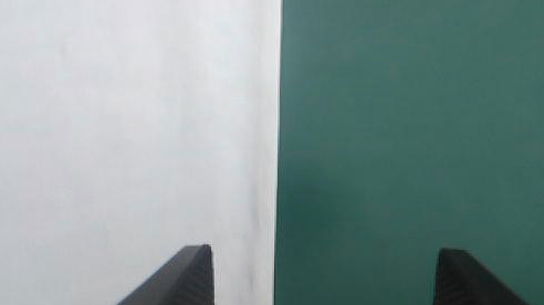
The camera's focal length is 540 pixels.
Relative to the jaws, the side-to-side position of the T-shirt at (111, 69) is 9.2 cm to the left.
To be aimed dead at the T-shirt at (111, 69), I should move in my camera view up.
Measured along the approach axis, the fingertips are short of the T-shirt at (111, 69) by 13.2 cm.
